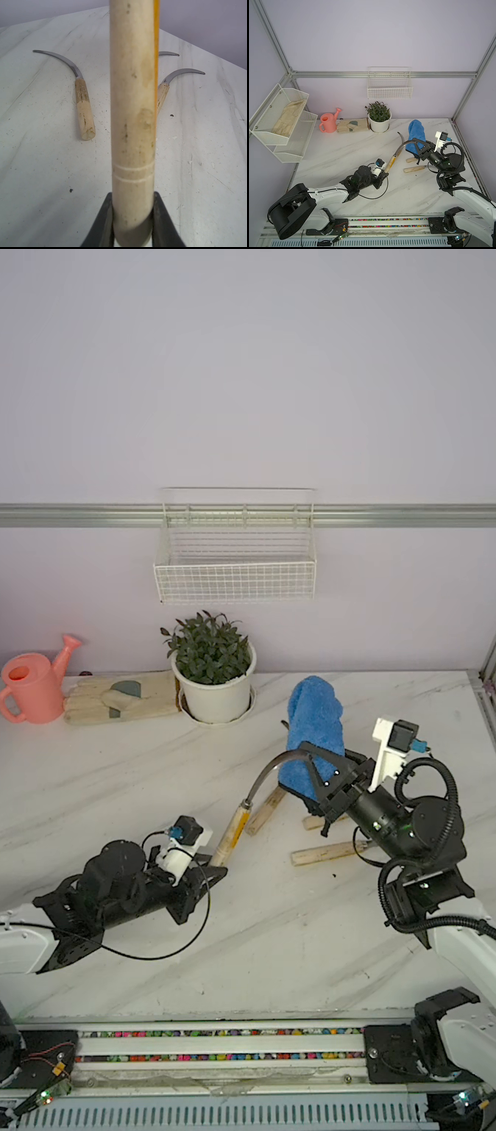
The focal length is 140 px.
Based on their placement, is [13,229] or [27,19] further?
[27,19]

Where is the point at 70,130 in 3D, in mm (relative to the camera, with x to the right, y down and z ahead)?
(-86, 11, 238)

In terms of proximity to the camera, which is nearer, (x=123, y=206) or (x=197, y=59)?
(x=123, y=206)

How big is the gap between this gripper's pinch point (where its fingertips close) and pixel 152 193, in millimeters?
34

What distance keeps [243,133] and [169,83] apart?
0.19m

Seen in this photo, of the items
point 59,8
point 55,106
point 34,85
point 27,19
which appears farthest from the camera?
point 59,8

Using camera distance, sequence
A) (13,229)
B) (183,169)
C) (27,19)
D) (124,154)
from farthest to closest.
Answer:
(27,19)
(183,169)
(13,229)
(124,154)

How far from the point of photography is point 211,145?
0.803 ft

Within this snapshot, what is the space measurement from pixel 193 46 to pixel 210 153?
41.3 cm

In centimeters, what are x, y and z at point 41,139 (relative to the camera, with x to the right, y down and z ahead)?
(-12.5, 2.3, 22.5)

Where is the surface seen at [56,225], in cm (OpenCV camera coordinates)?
(-7.5, 10.9, 16.7)

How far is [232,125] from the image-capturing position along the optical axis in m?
0.28

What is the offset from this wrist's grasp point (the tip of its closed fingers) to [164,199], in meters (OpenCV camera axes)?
(0.049, 0.048, 0.093)

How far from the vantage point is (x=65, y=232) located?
16.4 centimetres

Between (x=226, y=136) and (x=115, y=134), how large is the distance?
11.29 inches

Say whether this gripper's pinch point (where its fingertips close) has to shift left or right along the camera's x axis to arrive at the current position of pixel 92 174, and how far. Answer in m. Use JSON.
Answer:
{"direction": "left", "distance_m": 0.051}

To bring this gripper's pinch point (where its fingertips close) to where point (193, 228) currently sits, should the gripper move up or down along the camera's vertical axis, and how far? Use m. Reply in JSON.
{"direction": "down", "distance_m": 0.076}

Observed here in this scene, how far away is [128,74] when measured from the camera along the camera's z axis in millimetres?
54

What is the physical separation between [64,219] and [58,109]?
16.5 centimetres

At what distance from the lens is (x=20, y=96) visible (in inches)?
10.60

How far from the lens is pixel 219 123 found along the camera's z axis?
0.28m

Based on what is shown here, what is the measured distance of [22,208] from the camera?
0.17m

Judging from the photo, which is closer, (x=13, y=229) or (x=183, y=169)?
(x=13, y=229)

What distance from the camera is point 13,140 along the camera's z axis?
0.22 m

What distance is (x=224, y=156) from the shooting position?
0.23m

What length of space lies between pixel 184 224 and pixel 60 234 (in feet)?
0.49

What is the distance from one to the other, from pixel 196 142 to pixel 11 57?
0.43m
